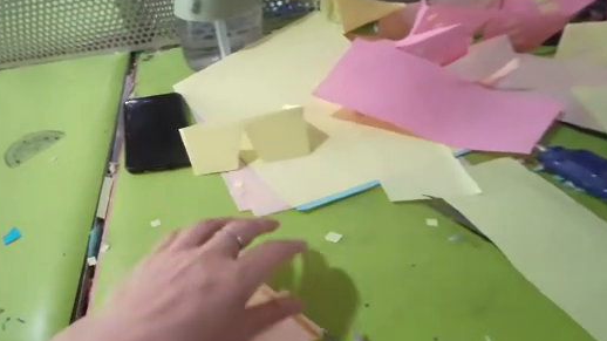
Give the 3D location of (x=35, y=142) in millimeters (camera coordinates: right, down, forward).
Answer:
(-328, -55, 406)

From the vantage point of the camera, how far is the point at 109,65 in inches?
20.89

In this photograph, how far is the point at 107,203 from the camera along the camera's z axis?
342mm

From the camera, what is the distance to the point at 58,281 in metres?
0.266

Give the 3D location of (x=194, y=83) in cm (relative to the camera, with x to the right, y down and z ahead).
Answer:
(-13.9, -14.9, 48.9)

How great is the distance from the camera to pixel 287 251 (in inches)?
8.82

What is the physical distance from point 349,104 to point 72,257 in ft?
1.130

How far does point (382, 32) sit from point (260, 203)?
345 mm

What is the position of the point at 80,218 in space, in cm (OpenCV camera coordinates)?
(-21.7, 5.8, 32.3)

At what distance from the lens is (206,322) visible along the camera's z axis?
16.2cm

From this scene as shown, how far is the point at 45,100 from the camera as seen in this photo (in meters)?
0.465

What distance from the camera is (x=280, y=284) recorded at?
0.290 m

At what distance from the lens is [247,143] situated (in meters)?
0.398

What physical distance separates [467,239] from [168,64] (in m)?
0.481

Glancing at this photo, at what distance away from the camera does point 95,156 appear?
0.392m
